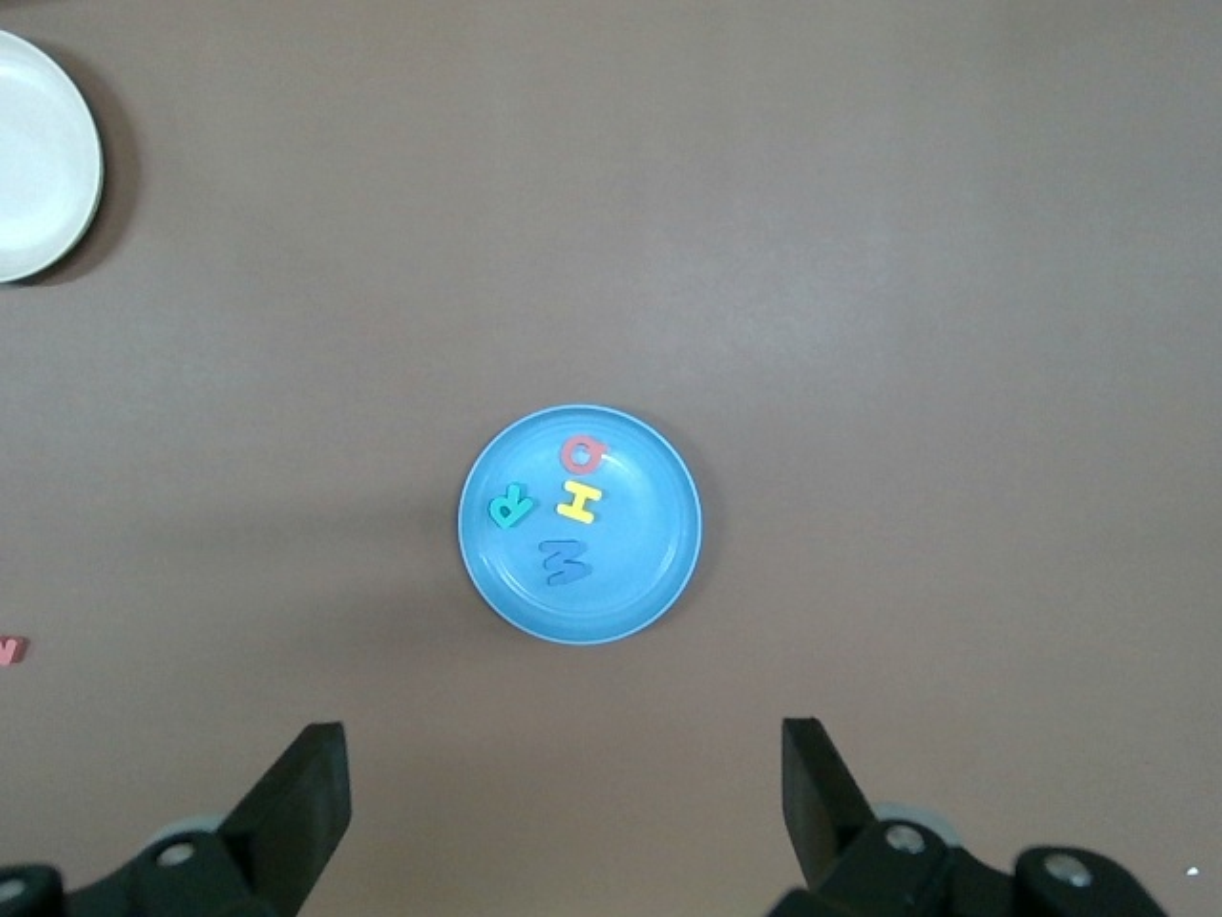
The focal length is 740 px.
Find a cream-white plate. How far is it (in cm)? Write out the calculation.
Position in the image: (48, 132)
Opposite edges: (51, 60), (51, 262)
Apparent size = 262 - 60 = 202 px
Real size ≈ 16.0 cm
Depth = focal length × real size / apparent size = 740 × 16.0 / 202 = 58.6 cm
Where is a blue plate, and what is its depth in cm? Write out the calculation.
Position in the image: (579, 507)
Opposite edges: (459, 524), (699, 524)
Apparent size = 699 - 459 = 240 px
Real size ≈ 19.6 cm
Depth = focal length × real size / apparent size = 740 × 19.6 / 240 = 60.4 cm
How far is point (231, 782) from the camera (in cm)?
65.5
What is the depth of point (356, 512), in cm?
62.8
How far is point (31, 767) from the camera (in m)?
0.66
